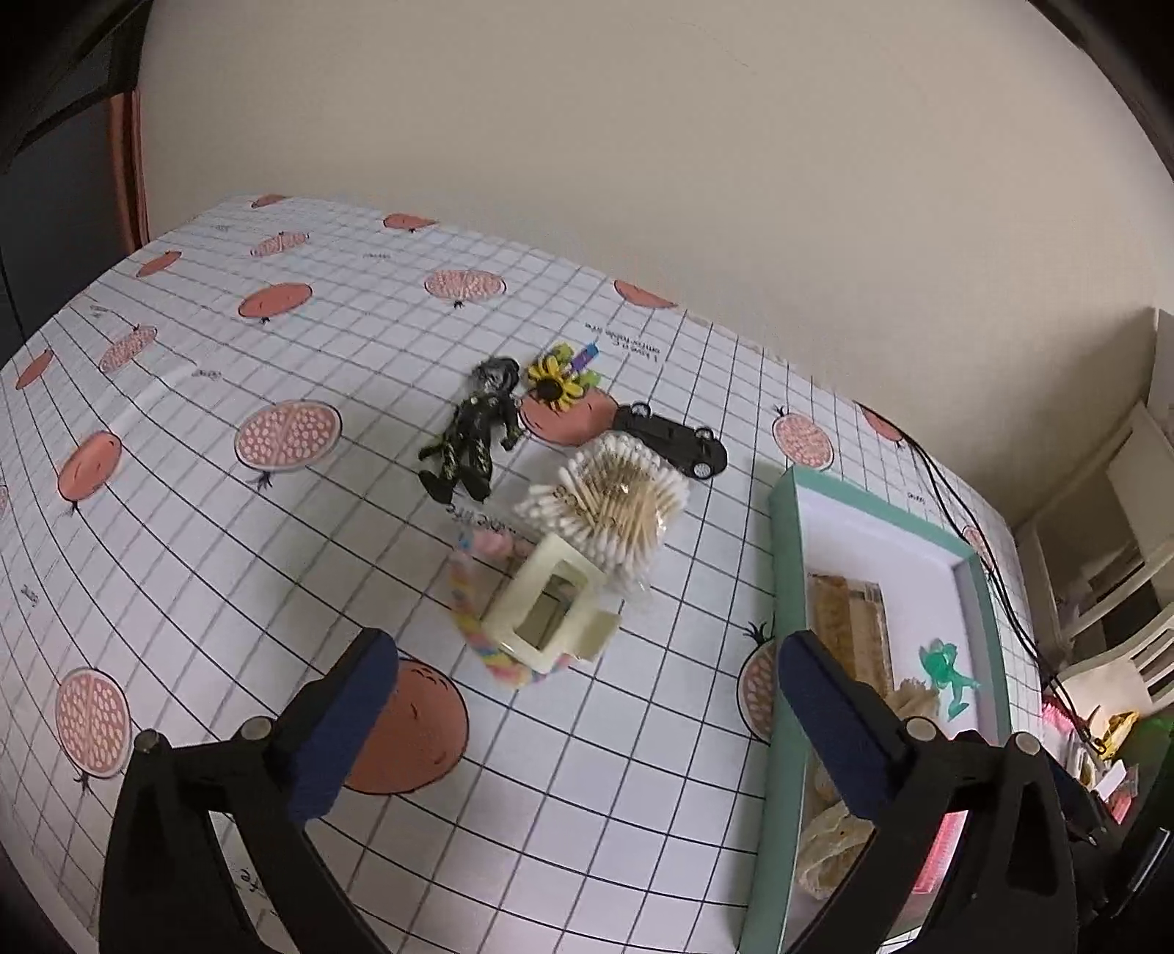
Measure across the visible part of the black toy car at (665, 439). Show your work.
Real span ≈ 7.5 cm
Opposite edges: (612, 419), (727, 464)
Span in the image = sqrt((727 - 612)^2 + (464 - 419)^2) = 123 px
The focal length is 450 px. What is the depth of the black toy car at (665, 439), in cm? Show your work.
Depth = focal length * real span / span in the image = 450 * 7.5 / 123 = 27.4 cm
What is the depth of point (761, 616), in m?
0.234
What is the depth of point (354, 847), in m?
0.124
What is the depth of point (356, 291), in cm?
31.9
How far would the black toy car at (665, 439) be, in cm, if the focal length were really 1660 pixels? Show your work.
Depth = focal length * real span / span in the image = 1660 * 7.5 / 123 = 101.2 cm
